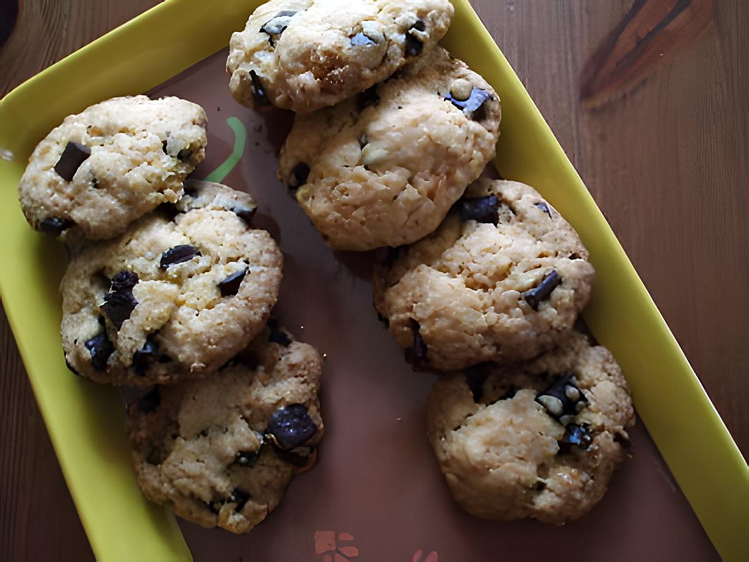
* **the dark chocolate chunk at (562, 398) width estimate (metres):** 0.013
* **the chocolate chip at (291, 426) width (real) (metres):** 0.014
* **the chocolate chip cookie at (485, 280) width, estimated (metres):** 0.065
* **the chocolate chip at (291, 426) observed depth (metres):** 0.276
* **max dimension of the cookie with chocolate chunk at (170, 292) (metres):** 0.073
